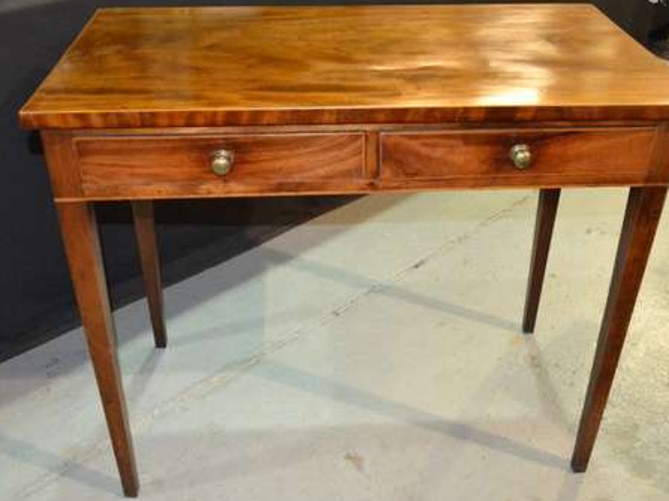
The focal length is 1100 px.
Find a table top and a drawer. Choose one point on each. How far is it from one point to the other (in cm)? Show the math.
Table top: at (356, 71), depth ~ 159.9 cm
Drawer: at (199, 169), depth ~ 151.4 cm
Offset across the image ~ 26.3 cm
Depth offset = 159.9 - 151.4 = 8.5 cm
Distance = sqrt(offset across the image**2 + depth offset**2) = sqrt(26.3**2 + 8.5**2) = 27.6 cm
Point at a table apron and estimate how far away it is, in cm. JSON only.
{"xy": [352, 162], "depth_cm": 153.1}
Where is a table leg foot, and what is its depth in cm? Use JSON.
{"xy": [99, 331], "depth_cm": 163.9}
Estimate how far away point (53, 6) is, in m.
1.898
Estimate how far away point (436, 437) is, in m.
1.973
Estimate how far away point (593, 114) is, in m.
1.502
